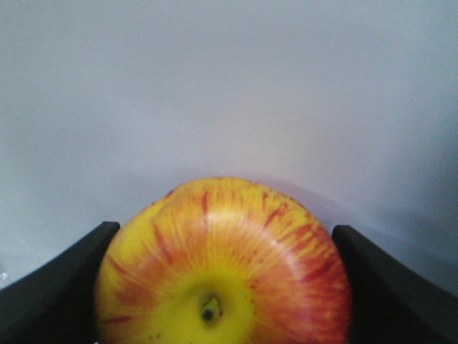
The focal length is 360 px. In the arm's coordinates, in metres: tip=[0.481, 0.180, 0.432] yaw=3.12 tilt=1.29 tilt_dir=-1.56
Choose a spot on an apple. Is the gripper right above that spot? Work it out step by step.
Apple: pixel (221, 265)
Where the gripper would land: (229, 250)
Gap right in the picture ~ -0.001 m
Gap up in the picture ~ -0.022 m
Picture right, in the arm's axes = (cos(yaw), sin(yaw)) = (cos(3.12), sin(3.12)) = (-1.000, 0.022)
Picture up, in the arm's axes = (-sin(yaw), cos(yaw)) = (-0.022, -1.000)
Move = gap right * picture right + gap up * picture up = -0.001 * (-1.000, 0.022) + (-0.022) * (-0.022, -1.000) = (0.001, 0.022) m
Goal = tip + move = (0.481, 0.180) + (0.001, 0.022) = (0.482, 0.202) m
Length of the move = sqrt(0.001**2 + 0.022**2) = 0.022 m
Lined up (within 0.02 m)? 0.022 >= 0.02, so no
